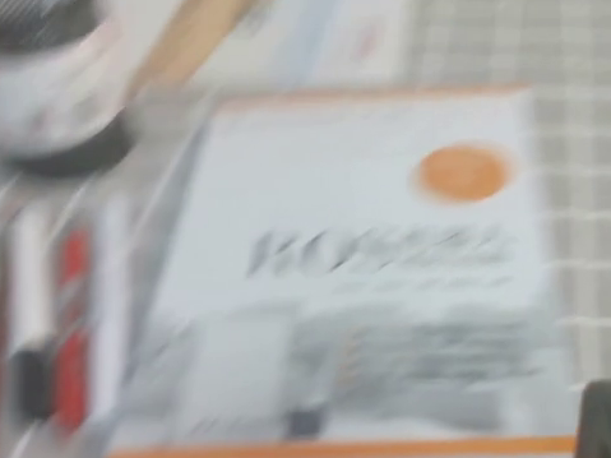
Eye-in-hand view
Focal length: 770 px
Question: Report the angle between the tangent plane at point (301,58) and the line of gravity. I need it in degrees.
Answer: approx. 89 degrees

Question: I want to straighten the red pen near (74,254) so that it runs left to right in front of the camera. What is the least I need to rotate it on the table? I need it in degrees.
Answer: approx. 79 degrees

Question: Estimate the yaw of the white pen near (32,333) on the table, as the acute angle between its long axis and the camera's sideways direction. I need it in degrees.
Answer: approx. 76 degrees

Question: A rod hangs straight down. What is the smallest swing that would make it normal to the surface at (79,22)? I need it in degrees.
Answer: approx. 85 degrees

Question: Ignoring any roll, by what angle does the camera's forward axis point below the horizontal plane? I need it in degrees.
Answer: approx. 39 degrees

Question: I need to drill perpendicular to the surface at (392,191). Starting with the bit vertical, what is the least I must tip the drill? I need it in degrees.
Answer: approx. 0 degrees

